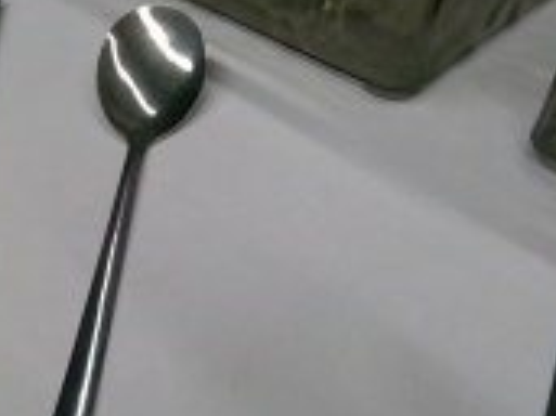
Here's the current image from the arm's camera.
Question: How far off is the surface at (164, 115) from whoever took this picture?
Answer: ~8.8in

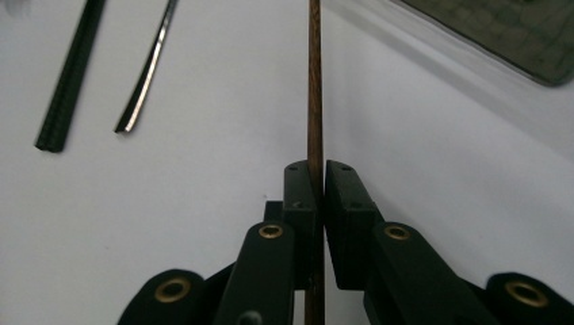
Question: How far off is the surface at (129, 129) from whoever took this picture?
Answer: ~6.4in

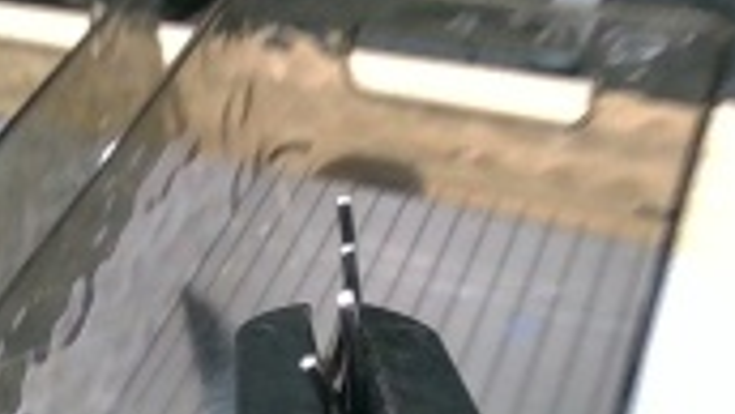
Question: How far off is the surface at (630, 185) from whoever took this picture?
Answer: ~12.7in

